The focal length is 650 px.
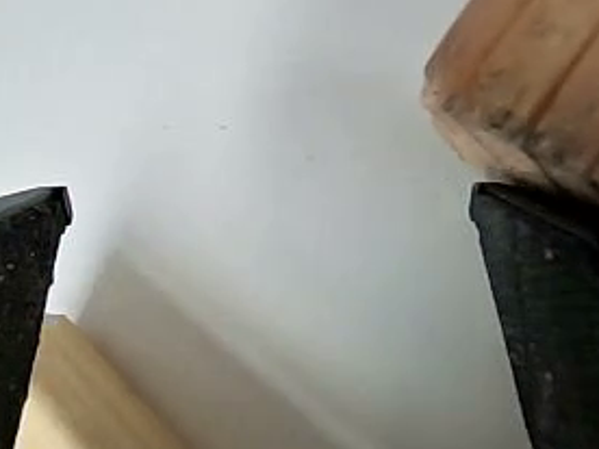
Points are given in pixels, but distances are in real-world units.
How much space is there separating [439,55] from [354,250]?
0.036 m

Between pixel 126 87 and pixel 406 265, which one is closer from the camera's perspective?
pixel 406 265

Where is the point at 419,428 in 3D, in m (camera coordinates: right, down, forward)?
(0.016, 0.028, 0.096)

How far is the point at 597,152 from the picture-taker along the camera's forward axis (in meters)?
0.072

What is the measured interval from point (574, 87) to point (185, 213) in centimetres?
8.0

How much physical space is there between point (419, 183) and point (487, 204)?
0.019 meters

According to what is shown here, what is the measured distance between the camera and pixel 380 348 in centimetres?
10.3

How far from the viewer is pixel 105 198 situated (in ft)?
0.482

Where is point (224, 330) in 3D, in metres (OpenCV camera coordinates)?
(-0.013, 0.019, 0.118)

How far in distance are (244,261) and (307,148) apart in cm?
2.4

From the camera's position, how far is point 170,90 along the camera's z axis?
0.146m

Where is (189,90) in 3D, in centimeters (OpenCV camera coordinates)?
(-2.4, -3.0, 14.2)

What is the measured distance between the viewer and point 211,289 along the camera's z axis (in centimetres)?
12.3

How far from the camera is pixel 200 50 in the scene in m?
0.144

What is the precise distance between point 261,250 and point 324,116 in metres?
0.027

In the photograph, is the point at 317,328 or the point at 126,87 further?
the point at 126,87

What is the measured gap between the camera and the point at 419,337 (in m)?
0.100

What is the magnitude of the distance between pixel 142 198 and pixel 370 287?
5.8cm

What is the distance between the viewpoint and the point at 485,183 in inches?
3.75

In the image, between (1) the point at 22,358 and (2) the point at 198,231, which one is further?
(2) the point at 198,231

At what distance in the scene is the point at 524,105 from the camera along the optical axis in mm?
78
